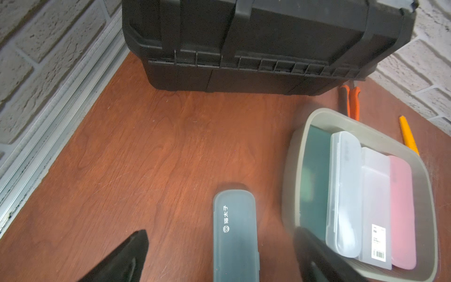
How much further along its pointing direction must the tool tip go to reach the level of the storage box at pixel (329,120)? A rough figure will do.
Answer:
Still 0.26 meters.
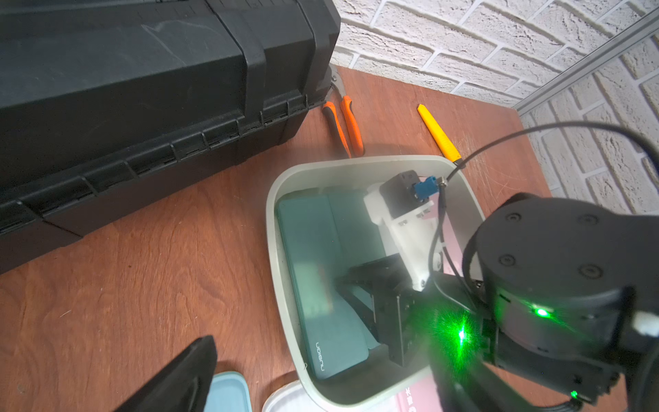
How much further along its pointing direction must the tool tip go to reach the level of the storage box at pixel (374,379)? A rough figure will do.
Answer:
Still 0.09 meters.
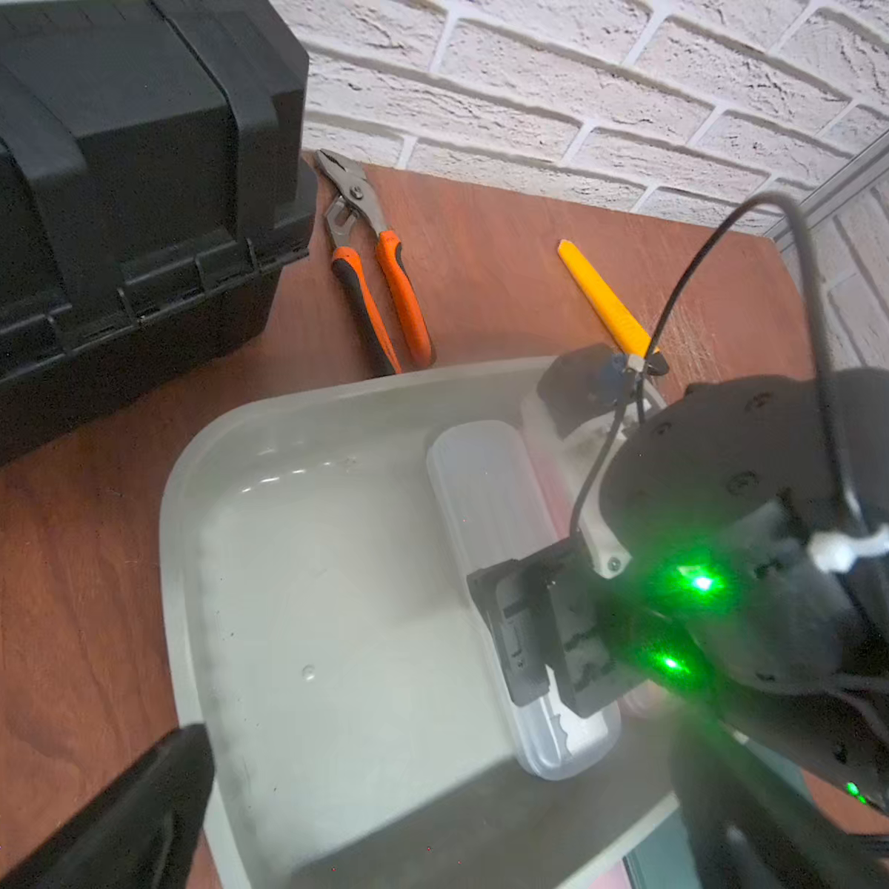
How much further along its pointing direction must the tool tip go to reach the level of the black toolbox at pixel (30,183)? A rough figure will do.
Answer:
Still 0.10 meters.
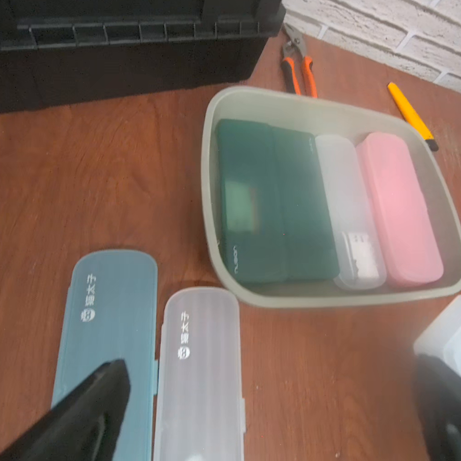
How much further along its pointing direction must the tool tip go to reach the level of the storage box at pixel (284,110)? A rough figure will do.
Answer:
Still 0.37 meters.
